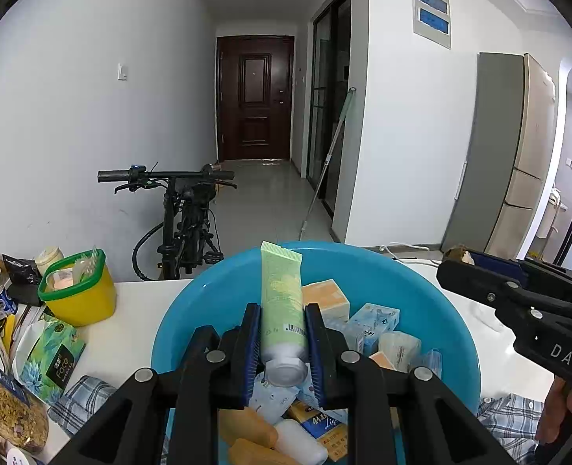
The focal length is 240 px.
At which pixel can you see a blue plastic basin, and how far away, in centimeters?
[204, 309], 26.4 centimeters

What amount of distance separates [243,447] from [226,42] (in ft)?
14.02

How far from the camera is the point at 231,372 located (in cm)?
7.2

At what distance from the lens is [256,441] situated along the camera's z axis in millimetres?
155

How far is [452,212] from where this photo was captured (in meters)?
1.65

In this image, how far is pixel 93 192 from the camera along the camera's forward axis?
2.342 ft

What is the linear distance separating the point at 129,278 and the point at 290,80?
11.840ft

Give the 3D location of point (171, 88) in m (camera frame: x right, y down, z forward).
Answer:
(-0.859, -1.116, 1.461)

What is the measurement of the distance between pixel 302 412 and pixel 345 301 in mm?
150

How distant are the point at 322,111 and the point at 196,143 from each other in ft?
4.63

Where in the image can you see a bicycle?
(188, 218)

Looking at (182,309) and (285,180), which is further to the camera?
(285,180)

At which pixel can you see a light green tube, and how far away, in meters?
[283,297], 0.121 meters

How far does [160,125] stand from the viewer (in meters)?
1.36

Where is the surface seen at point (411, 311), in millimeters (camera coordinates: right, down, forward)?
(175, 107, 290)

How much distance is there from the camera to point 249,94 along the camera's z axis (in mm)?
3368

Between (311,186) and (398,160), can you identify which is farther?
(311,186)

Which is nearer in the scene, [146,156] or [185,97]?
[146,156]

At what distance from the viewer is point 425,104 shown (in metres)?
1.22

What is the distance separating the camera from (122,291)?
371 mm

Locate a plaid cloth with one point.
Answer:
[82,399]
